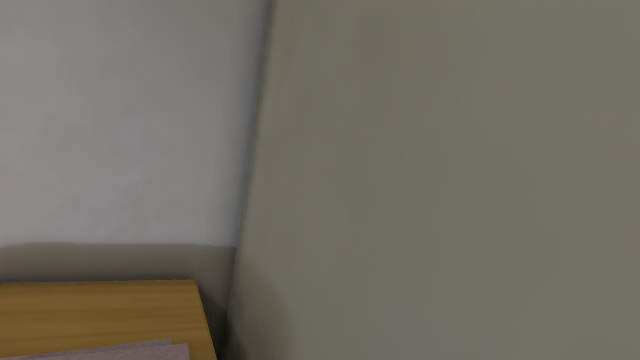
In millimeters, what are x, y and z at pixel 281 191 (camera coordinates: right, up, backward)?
(-35, -10, -273)

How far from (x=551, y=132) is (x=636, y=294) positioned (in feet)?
0.142

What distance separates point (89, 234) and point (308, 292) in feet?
0.874

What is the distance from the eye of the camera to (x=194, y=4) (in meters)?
0.360

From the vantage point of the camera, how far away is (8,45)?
28.8cm

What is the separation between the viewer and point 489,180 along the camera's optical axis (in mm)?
100

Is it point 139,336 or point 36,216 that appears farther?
point 36,216

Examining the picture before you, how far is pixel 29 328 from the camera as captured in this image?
0.220m

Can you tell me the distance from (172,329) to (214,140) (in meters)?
0.215

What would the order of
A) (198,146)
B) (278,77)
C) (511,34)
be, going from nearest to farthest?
1. (511,34)
2. (278,77)
3. (198,146)

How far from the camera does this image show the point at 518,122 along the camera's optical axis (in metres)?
0.094

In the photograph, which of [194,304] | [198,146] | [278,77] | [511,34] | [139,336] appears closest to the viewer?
[511,34]

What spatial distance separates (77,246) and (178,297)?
12.1 cm

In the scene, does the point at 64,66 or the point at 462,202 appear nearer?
the point at 462,202

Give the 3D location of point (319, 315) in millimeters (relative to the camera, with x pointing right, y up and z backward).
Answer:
(0, -83, -185)

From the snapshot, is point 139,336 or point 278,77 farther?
point 278,77

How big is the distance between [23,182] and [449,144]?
385mm

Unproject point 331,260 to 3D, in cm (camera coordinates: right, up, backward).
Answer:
(0.7, -4.8, -18.2)

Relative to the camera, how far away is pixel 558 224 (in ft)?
0.267

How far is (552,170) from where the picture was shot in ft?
0.277

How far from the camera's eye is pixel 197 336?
0.786 ft

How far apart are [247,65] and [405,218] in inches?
13.13

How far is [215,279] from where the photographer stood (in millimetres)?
382
